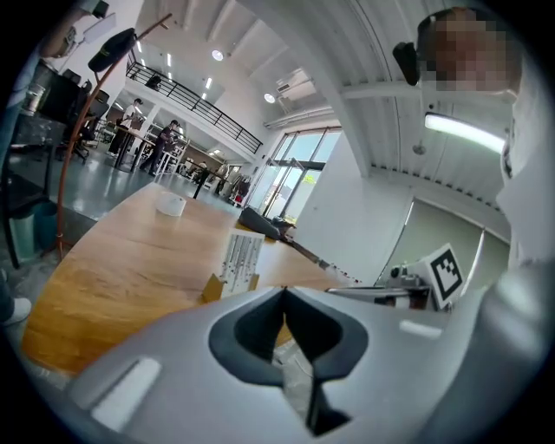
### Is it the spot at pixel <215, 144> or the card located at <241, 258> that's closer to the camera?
The card located at <241, 258>.

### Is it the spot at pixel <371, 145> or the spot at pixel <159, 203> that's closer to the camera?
The spot at pixel <159, 203>.

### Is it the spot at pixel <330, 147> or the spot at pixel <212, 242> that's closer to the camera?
The spot at pixel <212, 242>.

